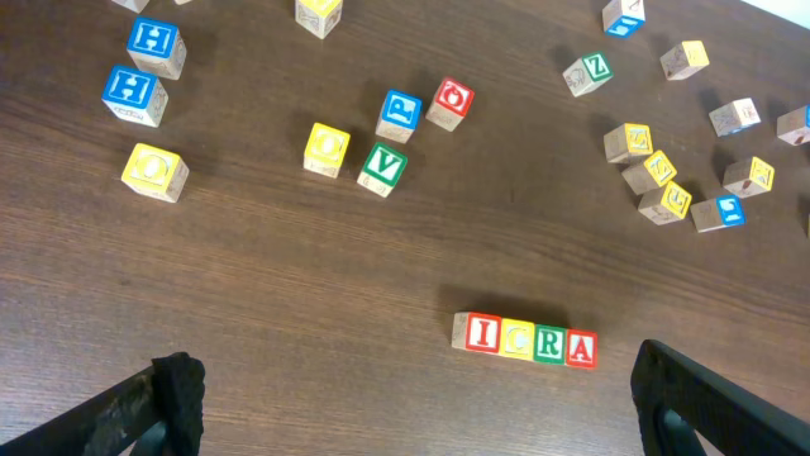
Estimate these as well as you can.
[request] If the photo were cut along a vertical line running between the yellow cube located at (327, 145) and the red-faced cube located at (453, 96), which piece would hold the yellow cube located at (327, 145), the right or left one?
[reply] left
[request] Going straight to the yellow cube located at (327, 145) from the red-faced cube located at (453, 96), does the wrist move toward the image's left or right side?
[reply] left
